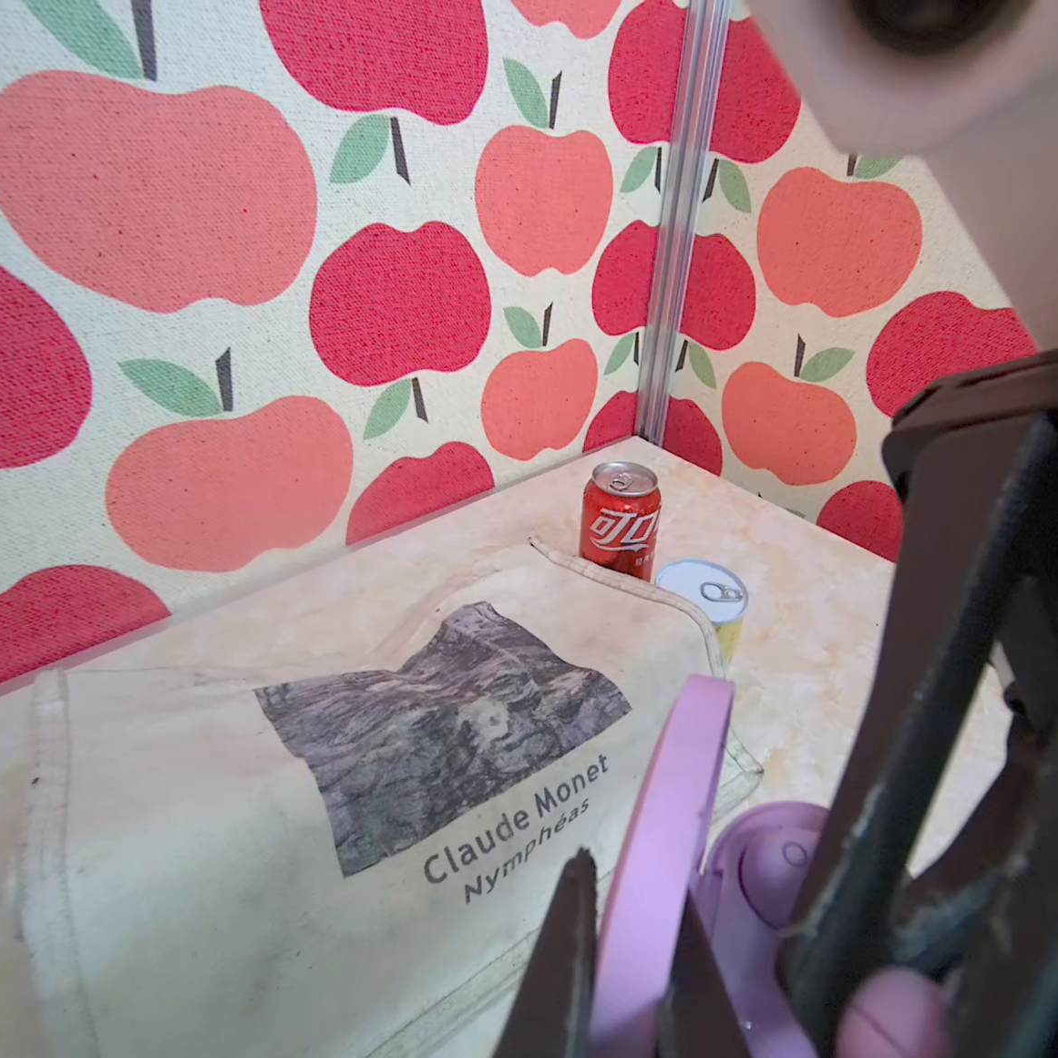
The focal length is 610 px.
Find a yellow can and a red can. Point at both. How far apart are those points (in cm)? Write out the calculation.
Yellow can: at (720, 586), depth: about 49.0 cm
Red can: at (623, 503), depth: about 47.9 cm
Gap in the image plane: about 9.9 cm
Depth gap = 49.0 - 47.9 = 1.1 cm
Straight-line distance = sqrt(gap in the image plane^2 + depth gap^2) = sqrt(9.9^2 + 1.1^2) = 10.0 cm
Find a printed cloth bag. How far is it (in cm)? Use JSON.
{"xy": [301, 837], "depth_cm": 25.9}
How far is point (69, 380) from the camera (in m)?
0.406
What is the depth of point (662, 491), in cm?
73.5
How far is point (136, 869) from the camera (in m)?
0.228
